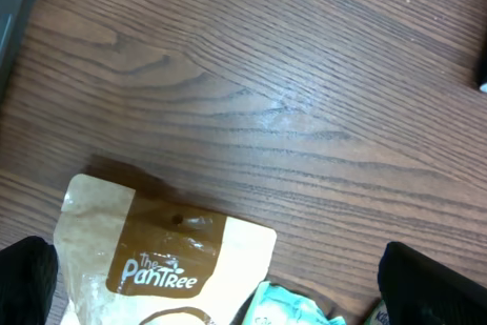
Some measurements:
Operator: What horizontal-and-vertical displacement aligns the gripper with the brown snack pouch at <164, 261>? Tell me briefly.
Robot: Approximately 3.2 cm left and 10.3 cm down.
Operator: How much more must the gripper move forward for its fingers to be level with the brown snack pouch at <164, 261>? Tell me briefly.
Robot: 9.7 cm along the approach axis.
